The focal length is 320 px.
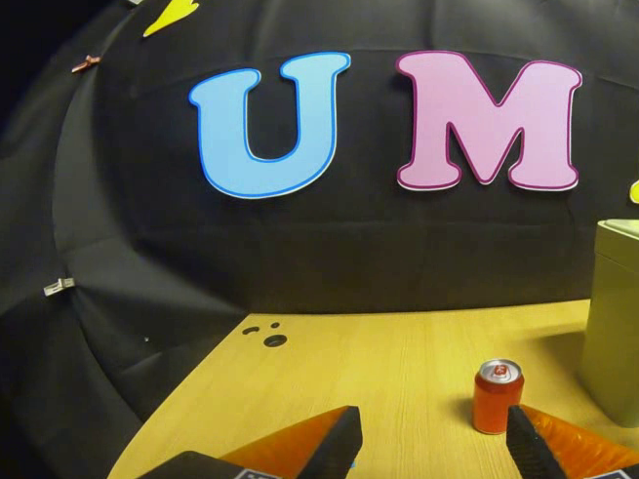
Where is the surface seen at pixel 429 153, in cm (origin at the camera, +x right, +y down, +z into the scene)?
(19.4, -18.8, 54.1)

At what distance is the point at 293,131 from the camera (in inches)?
23.01

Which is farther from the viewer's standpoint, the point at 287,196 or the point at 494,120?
the point at 287,196

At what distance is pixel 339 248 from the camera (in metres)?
0.664

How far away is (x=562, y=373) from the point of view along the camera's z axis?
36.5 cm

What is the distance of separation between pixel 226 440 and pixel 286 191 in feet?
1.683

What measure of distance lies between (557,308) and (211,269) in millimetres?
878

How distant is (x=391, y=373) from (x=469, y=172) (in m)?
0.452

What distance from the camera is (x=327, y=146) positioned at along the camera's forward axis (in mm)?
581

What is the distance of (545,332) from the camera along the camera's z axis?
50.2cm

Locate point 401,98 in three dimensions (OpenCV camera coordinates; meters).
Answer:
(0.129, -0.307, 0.525)

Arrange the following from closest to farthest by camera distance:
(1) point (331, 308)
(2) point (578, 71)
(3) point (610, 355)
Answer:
(3) point (610, 355) → (2) point (578, 71) → (1) point (331, 308)

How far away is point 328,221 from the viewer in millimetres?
645

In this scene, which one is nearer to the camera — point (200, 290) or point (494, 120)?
point (494, 120)

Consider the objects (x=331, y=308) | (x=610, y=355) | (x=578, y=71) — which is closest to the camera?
(x=610, y=355)

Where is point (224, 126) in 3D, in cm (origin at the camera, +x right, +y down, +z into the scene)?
(-21.8, -26.6, 60.7)

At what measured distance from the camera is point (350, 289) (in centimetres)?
70.1

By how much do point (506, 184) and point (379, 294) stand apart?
0.388 meters

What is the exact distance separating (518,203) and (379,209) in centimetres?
28.0

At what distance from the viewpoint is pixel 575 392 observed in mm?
309

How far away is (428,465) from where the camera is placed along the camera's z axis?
0.902 ft

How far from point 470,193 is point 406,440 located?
50.5cm

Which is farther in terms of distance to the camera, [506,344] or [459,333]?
[459,333]
